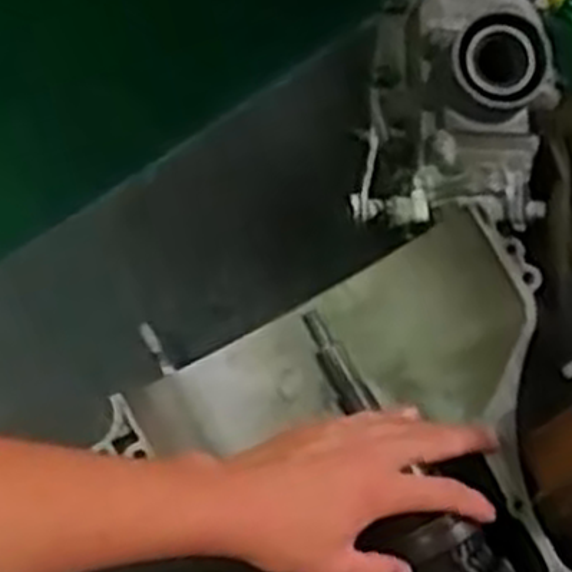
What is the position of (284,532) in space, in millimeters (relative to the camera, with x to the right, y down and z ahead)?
(-1, 134, 602)

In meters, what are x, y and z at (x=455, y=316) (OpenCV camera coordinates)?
(0.118, 0.022, 0.789)

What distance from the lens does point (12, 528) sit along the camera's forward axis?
18.54 inches

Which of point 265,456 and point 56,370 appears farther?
point 56,370

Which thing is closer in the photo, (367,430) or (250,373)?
(367,430)

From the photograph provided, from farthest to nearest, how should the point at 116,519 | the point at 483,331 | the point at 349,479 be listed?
the point at 483,331 > the point at 349,479 > the point at 116,519

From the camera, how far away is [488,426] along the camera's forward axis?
0.695 metres

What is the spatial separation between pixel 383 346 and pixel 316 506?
243 mm

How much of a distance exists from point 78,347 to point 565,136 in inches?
15.06

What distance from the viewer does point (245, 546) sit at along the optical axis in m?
0.595

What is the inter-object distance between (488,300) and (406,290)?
2.62 inches

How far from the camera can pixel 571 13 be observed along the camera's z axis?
876 mm

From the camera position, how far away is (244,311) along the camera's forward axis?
2.728 feet

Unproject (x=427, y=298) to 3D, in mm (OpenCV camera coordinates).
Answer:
(100, 10, 798)

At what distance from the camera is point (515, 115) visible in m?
0.785

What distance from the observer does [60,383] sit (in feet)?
2.673

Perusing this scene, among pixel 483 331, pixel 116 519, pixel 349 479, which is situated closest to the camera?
pixel 116 519

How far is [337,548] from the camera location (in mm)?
620

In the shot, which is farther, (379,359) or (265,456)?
(379,359)

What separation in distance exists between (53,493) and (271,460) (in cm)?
16.4

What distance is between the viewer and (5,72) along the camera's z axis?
6.374 feet

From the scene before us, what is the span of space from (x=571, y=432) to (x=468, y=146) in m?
0.221

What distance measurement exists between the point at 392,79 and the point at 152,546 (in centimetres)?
42.7
